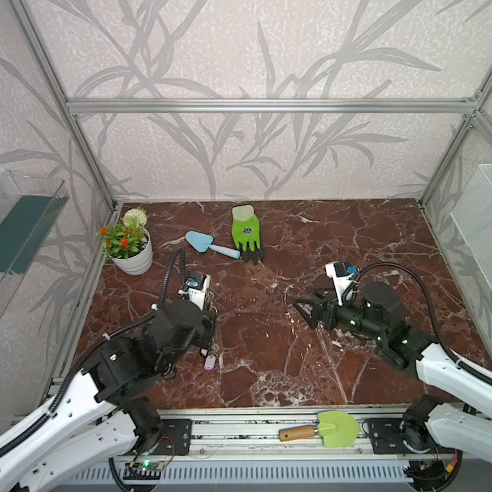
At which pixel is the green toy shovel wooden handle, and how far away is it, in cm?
(339, 424), 76.0 cm
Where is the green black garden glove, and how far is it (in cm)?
(246, 223), 115.5 cm
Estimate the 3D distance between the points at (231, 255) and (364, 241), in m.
0.452
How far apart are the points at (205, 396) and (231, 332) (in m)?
0.173
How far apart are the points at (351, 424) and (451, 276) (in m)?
0.569
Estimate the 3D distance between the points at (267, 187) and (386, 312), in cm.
72.4
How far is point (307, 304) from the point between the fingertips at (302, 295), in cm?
9.1
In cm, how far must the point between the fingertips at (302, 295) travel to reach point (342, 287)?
11.0
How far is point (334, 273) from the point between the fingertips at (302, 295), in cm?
11.3
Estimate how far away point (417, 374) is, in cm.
58.2
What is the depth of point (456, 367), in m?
0.532
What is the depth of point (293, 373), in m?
0.844
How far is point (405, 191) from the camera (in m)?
1.246
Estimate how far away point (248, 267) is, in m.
1.050
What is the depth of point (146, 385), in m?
0.492
